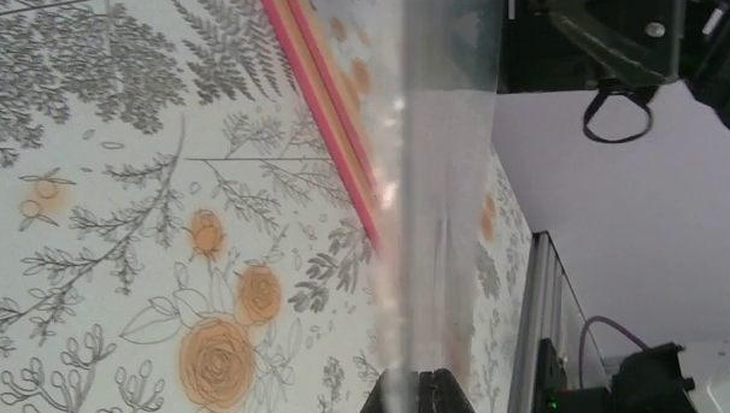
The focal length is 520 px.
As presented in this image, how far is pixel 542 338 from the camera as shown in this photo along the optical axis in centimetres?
60.8

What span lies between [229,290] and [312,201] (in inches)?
3.43

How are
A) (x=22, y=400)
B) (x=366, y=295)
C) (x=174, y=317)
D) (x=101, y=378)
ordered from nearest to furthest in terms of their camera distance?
(x=22, y=400) < (x=101, y=378) < (x=174, y=317) < (x=366, y=295)

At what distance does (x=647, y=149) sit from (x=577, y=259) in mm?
201

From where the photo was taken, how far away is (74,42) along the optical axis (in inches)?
8.24

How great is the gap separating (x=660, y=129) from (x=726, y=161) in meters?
0.096

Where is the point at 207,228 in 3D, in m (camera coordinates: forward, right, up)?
(0.239, -0.070, -0.010)

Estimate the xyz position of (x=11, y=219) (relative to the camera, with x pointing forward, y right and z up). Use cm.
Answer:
(17.3, -11.1, -0.4)

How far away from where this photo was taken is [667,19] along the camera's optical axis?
9.06 inches

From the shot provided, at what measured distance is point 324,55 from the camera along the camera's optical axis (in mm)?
328

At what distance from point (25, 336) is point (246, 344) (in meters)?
0.089

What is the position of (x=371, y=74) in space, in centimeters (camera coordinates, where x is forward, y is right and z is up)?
(42.1, 0.6, 10.7)

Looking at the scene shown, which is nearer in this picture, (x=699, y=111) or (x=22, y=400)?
(x=22, y=400)

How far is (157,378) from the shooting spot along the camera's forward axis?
0.198 m

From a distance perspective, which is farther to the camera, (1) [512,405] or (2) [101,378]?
(1) [512,405]

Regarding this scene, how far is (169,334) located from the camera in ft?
0.680

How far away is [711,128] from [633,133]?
0.093 m

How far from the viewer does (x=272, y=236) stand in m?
0.272

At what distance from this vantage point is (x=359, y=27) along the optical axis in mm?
428

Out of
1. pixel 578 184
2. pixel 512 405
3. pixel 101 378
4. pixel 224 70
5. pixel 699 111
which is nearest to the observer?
pixel 101 378

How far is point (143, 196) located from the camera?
0.215 meters

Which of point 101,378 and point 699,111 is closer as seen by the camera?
point 101,378

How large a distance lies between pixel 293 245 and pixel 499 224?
369 mm
